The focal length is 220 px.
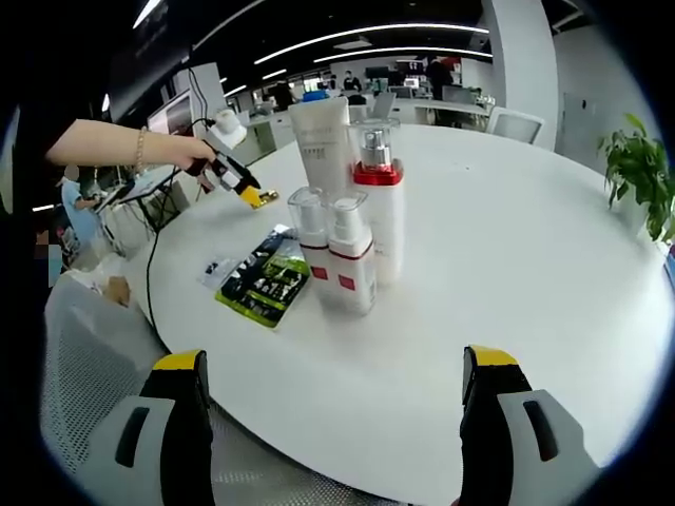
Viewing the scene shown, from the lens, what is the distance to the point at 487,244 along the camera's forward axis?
254 millimetres

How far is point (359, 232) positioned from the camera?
0.15 metres

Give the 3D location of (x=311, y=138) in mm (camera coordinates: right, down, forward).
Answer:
(-19, -99, 172)

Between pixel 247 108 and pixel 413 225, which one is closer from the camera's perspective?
pixel 413 225

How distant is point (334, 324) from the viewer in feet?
0.71

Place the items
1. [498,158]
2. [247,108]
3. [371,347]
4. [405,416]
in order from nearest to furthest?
[405,416] < [371,347] < [498,158] < [247,108]

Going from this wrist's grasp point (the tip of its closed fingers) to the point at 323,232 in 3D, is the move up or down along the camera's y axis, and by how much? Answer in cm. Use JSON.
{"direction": "up", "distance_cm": 7.2}

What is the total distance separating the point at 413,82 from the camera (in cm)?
355.6

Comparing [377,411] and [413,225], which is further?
[413,225]

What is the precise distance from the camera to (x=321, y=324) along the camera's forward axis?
217mm

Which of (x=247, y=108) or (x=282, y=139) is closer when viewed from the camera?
(x=282, y=139)

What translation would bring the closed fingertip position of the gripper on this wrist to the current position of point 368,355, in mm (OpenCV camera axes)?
(19, 35, 56)

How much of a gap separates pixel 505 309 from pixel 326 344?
0.19 m

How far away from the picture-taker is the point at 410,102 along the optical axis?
2.00 m

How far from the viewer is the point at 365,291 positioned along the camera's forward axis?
190 millimetres

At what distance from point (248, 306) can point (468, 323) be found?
0.796ft

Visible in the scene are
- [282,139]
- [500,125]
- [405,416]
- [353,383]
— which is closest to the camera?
[405,416]

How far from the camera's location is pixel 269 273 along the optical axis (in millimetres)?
281

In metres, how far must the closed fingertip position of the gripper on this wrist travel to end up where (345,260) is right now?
0.07

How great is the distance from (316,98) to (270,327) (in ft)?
9.61

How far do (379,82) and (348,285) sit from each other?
5.55m

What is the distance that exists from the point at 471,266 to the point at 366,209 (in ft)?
0.57

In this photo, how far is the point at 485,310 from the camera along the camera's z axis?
0.19 meters

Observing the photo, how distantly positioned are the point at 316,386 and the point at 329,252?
11.7cm

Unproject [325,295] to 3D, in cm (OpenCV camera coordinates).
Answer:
(-0.9, 4.2, 22.3)

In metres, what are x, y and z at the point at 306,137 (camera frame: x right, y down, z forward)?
(-0.024, -0.101, 0.174)

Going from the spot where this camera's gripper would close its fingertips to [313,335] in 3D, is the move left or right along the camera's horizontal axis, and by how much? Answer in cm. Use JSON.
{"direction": "left", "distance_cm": 3.1}
